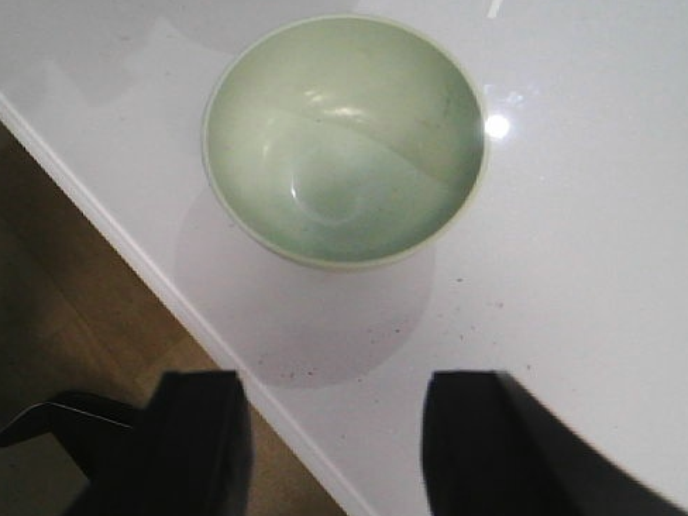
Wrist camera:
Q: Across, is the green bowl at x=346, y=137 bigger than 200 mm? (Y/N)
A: N
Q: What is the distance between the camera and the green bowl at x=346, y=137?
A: 371 mm
